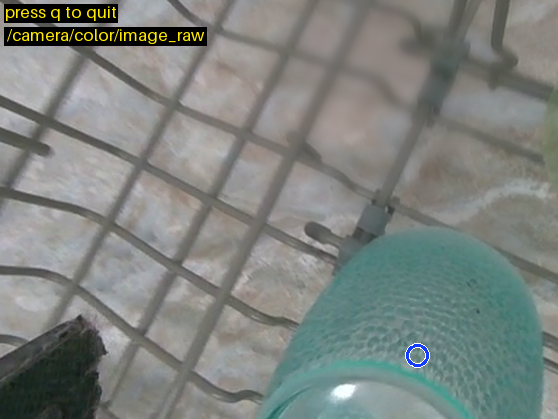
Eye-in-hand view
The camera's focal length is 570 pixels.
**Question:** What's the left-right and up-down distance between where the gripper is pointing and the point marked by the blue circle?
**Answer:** 10 mm to the right; 16 mm down

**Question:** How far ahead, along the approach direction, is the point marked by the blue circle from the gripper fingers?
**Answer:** 15 mm

